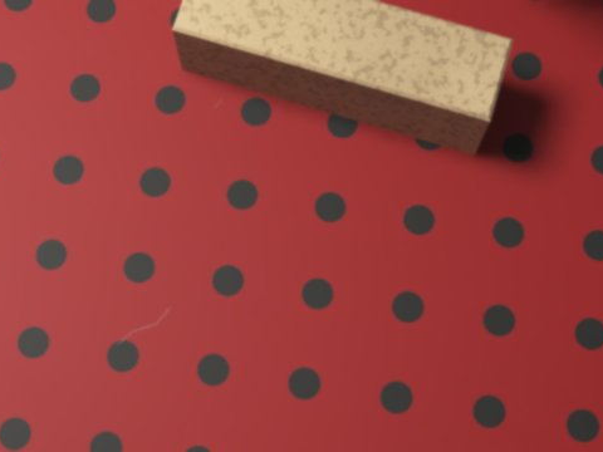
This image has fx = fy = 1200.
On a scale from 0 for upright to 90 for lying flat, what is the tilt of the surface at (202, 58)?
0°.
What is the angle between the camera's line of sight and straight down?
14°.
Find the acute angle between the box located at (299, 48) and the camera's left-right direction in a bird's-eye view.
17°.
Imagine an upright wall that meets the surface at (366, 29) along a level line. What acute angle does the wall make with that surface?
90°.
